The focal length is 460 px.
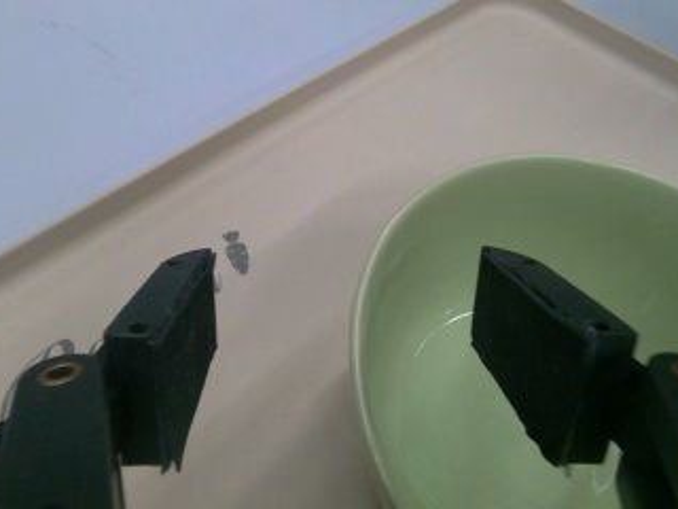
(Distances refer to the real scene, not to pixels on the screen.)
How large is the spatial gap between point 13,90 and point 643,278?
0.266 m

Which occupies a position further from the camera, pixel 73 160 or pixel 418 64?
pixel 418 64

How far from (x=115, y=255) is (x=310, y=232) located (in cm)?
7.5

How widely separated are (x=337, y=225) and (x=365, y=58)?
101 mm

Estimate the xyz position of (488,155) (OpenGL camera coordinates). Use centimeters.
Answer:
(6.9, 4.6, -22.0)

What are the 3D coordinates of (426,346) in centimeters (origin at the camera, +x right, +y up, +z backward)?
(3.1, -3.2, -16.5)

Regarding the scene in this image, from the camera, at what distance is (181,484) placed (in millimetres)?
130

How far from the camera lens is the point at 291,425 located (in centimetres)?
14.4

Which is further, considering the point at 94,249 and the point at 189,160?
the point at 189,160

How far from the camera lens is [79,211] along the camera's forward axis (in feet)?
0.532

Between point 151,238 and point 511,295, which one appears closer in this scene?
point 511,295

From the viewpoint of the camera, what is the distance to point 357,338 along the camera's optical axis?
3.72 inches

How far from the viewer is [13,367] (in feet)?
0.455

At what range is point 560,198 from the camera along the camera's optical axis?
0.138 m

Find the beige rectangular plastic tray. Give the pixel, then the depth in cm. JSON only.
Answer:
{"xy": [295, 213], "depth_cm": 18.7}

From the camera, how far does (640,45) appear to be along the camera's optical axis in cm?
26.8

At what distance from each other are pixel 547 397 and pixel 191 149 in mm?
158

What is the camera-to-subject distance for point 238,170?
19.5 centimetres

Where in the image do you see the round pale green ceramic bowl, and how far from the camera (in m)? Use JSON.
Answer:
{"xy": [424, 387], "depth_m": 0.157}
